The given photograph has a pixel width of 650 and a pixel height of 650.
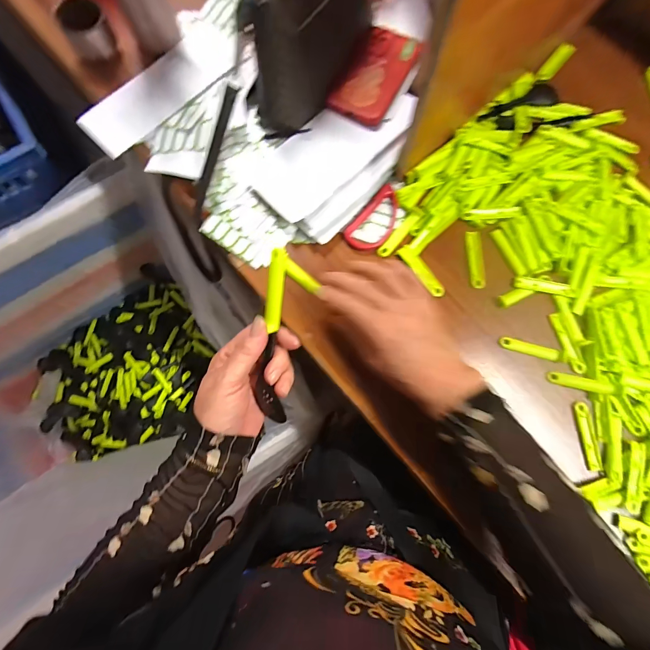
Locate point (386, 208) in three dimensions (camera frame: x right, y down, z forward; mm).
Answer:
(80, -153, 434)

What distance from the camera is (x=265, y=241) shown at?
0.420 metres

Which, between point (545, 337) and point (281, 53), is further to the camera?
point (545, 337)

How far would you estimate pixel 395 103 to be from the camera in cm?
43.0

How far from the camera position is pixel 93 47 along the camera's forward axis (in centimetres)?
44.2

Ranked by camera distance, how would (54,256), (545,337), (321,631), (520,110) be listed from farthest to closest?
(54,256) → (520,110) → (545,337) → (321,631)

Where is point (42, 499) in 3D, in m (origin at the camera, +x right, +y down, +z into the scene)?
(-0.519, 0.320, 0.610)

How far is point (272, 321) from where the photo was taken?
1.007 feet

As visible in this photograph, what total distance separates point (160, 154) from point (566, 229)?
0.537m

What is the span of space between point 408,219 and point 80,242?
0.728 m

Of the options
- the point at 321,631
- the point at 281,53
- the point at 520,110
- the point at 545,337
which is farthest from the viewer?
the point at 520,110

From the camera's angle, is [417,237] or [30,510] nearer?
[417,237]

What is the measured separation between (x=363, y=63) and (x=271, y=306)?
389mm

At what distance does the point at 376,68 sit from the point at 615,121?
0.335 metres

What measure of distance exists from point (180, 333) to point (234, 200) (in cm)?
64.8

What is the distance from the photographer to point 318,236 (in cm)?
40.9

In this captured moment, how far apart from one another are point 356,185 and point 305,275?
0.127 meters

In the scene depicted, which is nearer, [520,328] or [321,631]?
[321,631]

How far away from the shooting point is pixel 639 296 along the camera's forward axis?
41.2 cm

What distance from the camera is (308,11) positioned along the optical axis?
0.357 metres

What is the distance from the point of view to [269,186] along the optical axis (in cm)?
41.4

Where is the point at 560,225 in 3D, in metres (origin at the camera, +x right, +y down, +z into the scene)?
(0.306, -0.129, 0.430)

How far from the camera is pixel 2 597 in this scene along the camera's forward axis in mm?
567
